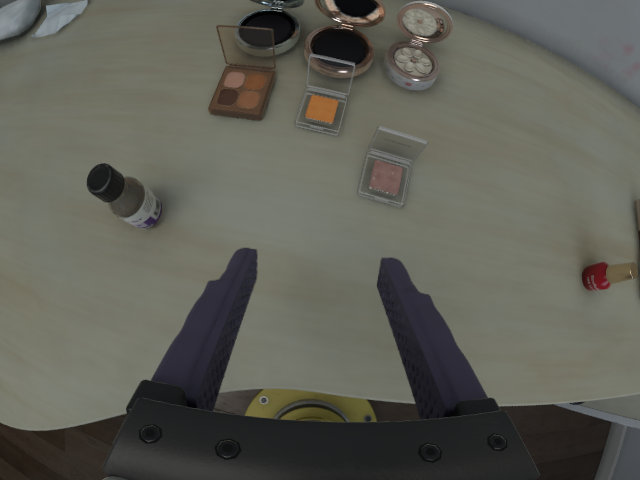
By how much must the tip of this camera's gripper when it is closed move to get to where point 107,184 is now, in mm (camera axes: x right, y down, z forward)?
(-136, -50, 11)

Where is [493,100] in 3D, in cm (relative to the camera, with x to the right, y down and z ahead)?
(19.4, -15.6, 30.8)

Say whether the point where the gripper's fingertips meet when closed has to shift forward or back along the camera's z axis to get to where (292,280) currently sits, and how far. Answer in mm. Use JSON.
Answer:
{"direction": "forward", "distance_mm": 89}

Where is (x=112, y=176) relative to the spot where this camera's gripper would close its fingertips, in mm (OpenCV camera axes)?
(-134, -56, 13)

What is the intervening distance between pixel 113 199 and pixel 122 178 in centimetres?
1.6

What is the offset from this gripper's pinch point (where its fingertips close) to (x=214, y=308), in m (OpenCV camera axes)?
(-0.036, 0.009, -0.060)

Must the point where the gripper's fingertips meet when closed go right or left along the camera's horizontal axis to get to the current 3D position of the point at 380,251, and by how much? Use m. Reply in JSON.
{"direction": "right", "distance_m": 0.050}

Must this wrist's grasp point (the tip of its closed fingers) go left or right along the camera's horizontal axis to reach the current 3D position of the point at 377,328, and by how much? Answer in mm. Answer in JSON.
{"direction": "right", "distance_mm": 47}

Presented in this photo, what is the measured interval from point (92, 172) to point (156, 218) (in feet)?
0.25

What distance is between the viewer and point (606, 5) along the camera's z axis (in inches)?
8.76

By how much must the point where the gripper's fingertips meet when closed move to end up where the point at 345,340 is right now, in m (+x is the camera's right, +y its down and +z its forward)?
(0.021, 0.065, 0.082)

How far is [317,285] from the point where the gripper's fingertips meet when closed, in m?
0.09

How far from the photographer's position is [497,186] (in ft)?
0.94

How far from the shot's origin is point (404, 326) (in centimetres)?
11.6

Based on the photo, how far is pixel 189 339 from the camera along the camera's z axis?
90mm

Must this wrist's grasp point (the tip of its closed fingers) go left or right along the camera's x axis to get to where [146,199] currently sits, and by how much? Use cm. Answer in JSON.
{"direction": "left", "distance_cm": 13.1}

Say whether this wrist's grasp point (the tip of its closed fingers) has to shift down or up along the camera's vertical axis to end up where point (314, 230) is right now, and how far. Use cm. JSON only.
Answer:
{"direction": "up", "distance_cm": 2.2}

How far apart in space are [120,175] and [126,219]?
0.135ft

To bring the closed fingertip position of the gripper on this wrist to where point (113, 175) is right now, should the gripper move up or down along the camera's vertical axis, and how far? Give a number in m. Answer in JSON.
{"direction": "up", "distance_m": 0.056}

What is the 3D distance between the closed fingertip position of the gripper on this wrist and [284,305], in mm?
96
